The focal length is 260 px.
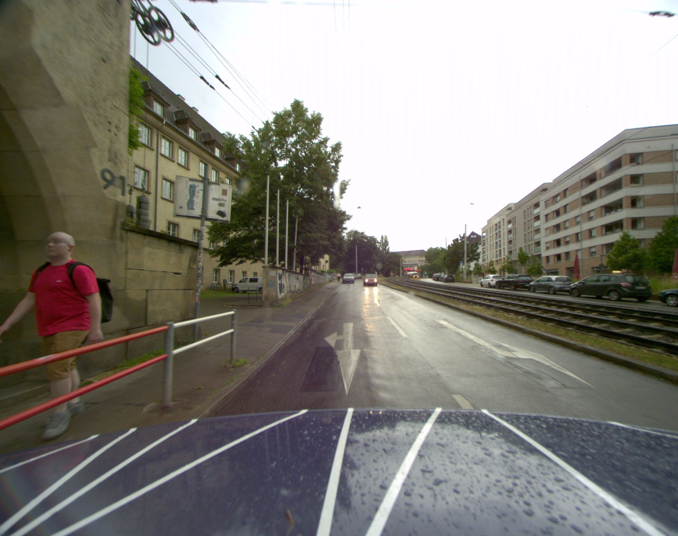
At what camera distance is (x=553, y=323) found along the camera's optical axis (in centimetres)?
751

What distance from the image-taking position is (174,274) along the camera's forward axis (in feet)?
17.3

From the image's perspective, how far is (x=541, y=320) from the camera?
26.1 ft

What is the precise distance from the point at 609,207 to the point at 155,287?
55.6m

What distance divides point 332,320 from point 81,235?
737 cm

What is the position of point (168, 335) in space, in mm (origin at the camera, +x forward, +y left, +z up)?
(5071, 3229, -1289)

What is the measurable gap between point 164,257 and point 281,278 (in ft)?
26.2

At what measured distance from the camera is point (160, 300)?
4.89 meters

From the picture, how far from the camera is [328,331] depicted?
25.7ft

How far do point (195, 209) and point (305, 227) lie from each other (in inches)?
573

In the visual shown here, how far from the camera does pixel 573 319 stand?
8.42m

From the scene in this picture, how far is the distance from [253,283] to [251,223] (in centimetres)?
1221

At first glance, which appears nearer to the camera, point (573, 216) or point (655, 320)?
point (655, 320)

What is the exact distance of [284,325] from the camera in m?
8.46

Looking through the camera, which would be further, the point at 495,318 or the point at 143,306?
the point at 495,318

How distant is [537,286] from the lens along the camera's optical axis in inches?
831

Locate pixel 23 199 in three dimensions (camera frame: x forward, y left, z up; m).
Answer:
(3.11, 3.49, 0.75)

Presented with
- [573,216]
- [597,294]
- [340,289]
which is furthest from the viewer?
[573,216]

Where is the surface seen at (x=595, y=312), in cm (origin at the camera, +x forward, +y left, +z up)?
(1061, -1107, -192)

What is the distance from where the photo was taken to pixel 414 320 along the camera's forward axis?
8767 millimetres

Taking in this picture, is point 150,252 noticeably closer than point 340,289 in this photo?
Yes

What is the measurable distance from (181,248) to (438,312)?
29.3 feet

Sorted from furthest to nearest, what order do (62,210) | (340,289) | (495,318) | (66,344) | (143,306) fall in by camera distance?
(340,289) > (495,318) > (143,306) > (62,210) > (66,344)
